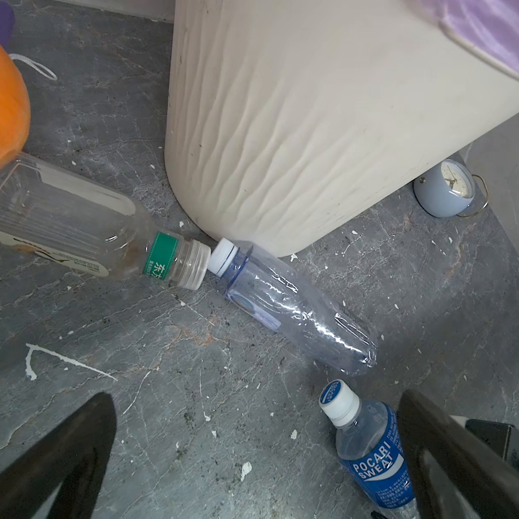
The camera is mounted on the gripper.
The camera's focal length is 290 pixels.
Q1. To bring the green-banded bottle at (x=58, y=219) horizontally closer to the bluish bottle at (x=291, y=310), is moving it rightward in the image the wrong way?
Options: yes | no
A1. no

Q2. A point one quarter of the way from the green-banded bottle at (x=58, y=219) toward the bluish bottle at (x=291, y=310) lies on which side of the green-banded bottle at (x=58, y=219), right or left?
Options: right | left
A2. right

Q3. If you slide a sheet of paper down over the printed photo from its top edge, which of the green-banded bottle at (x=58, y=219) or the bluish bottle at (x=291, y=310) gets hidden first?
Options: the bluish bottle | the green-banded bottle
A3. the green-banded bottle

